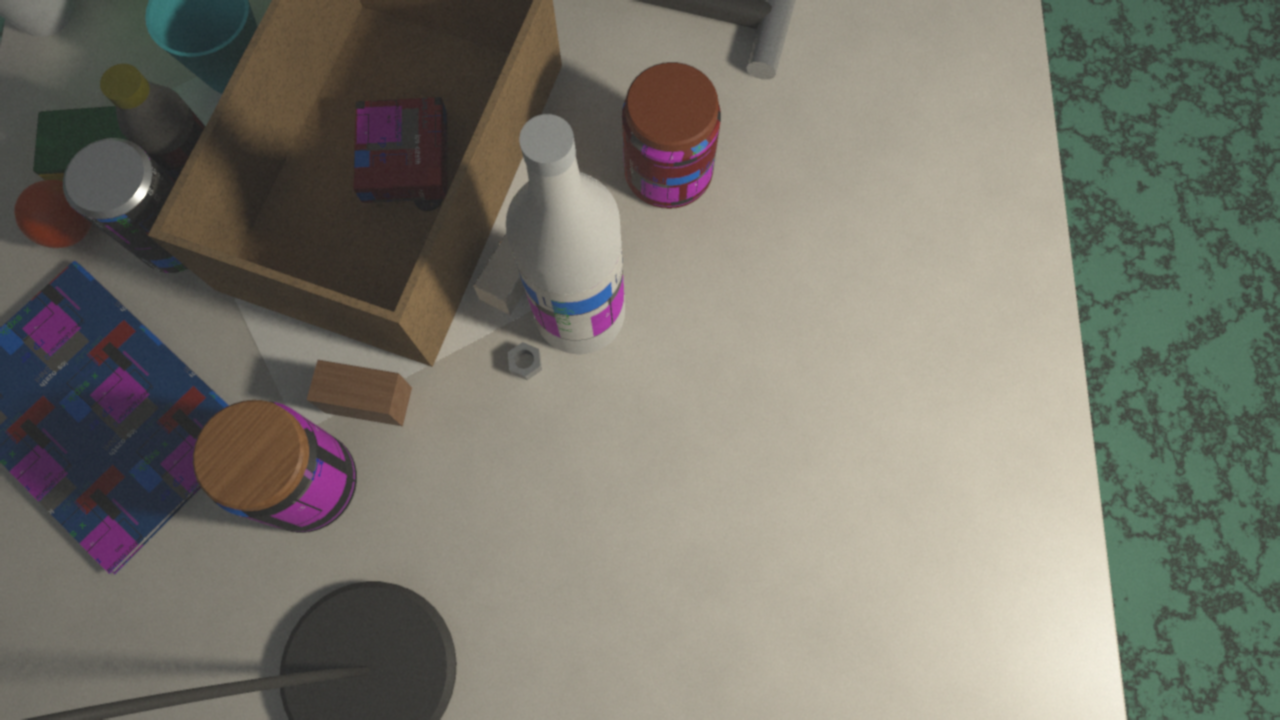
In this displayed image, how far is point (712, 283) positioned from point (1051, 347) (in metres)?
0.286

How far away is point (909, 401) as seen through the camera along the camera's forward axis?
2.718 feet

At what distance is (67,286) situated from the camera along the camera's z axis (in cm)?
84.9

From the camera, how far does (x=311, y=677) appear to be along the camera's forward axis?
639 mm

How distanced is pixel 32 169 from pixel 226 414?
0.376m

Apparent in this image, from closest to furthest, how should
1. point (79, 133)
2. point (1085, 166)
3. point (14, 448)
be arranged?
point (14, 448), point (79, 133), point (1085, 166)

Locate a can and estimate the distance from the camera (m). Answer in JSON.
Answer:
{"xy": [122, 197], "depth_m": 0.747}

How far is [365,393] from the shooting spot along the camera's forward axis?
0.783m

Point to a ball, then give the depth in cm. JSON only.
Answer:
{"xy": [49, 216], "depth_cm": 82.0}

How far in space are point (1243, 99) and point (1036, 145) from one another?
1237 mm

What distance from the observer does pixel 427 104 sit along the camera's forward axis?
86.4 centimetres

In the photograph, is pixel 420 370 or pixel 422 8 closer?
pixel 420 370

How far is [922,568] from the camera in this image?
2.599 ft

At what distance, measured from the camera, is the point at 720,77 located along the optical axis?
35.84 inches

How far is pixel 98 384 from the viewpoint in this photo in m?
0.826

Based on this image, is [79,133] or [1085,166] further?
[1085,166]

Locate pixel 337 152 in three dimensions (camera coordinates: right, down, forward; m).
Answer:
(-0.265, -0.182, 0.888)

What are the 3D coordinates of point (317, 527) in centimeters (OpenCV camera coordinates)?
(-25.1, 13.0, 78.7)

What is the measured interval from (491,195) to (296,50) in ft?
0.668
